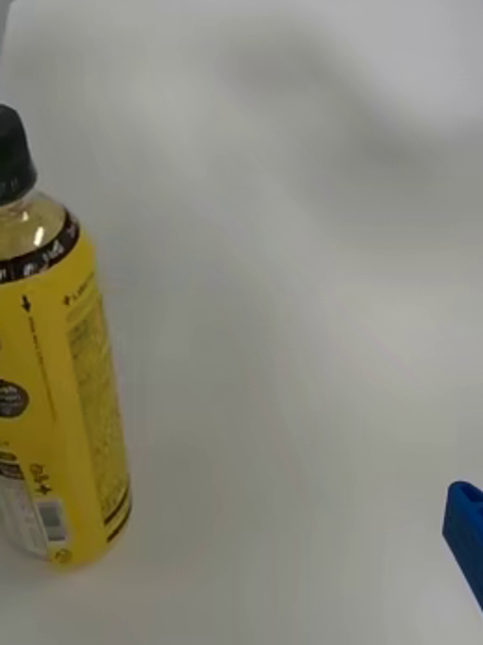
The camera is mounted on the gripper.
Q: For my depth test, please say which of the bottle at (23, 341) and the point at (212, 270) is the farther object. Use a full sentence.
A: Checking the bottle at (23, 341) against the point at (212, 270), the farther from the camera turns out to be the point at (212, 270).
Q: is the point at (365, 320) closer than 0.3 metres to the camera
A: no
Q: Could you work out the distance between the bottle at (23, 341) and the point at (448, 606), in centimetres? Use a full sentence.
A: The vector from the bottle at (23, 341) to the point at (448, 606) has a length of 21.7 centimetres.
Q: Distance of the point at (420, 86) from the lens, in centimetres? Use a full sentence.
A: The range from the camera to the point at (420, 86) is 72.5 centimetres.
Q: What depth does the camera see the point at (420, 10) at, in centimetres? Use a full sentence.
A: The distance from the camera to the point at (420, 10) is 89.1 centimetres.
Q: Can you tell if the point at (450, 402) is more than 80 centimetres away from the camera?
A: no
